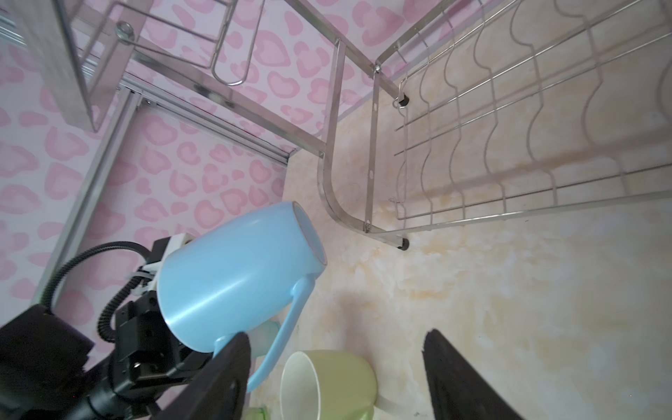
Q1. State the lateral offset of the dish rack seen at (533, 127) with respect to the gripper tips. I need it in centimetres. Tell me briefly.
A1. Looks like 21.0 cm right.

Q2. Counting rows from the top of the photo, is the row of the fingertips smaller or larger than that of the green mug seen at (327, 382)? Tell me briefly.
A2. The row number is smaller for the fingertips.

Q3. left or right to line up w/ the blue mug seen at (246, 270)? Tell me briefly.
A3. Left.

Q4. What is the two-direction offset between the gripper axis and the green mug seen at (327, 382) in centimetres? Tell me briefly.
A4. Move 0.5 cm left and 18.6 cm down to align with the green mug seen at (327, 382).

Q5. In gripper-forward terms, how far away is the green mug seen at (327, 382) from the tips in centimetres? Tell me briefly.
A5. Looks like 8.9 cm.

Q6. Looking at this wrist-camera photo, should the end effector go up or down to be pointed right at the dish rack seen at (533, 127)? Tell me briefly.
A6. It has to go up to point at the dish rack seen at (533, 127).

